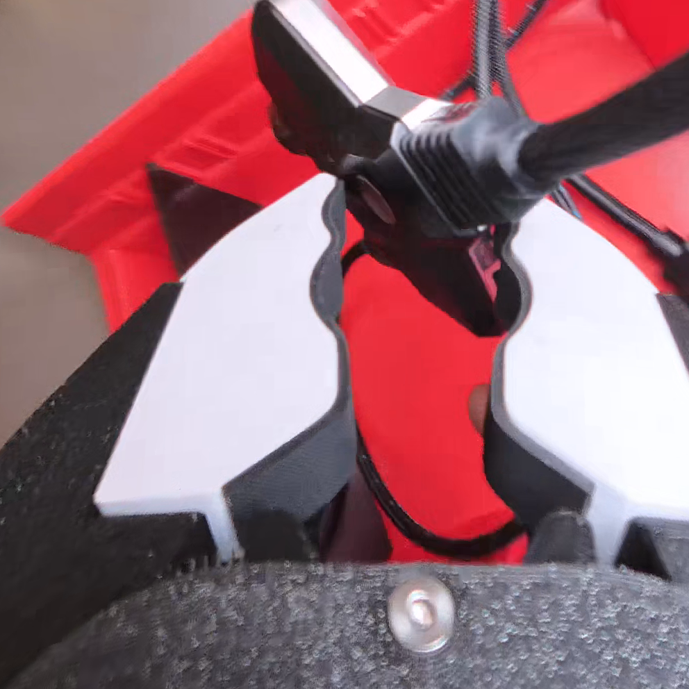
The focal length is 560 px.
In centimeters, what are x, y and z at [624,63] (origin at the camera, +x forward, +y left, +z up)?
(20.7, -12.1, 12.2)

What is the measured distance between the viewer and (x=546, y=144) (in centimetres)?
7.5

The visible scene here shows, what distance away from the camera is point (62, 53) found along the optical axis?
1.342 ft

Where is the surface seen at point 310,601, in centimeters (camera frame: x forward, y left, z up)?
(5.7, 0.2, -2.1)

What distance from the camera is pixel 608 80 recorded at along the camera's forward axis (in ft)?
0.692

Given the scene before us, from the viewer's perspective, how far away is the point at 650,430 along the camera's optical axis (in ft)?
0.229

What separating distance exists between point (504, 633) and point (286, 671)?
1.8 cm

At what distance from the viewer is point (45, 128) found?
418 mm

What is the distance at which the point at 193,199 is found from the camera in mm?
255

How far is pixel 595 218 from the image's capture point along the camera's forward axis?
220 mm

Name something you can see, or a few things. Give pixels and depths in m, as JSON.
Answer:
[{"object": "HDMI switch", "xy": [329, 88], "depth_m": 0.112}]

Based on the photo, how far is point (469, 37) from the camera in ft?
0.710
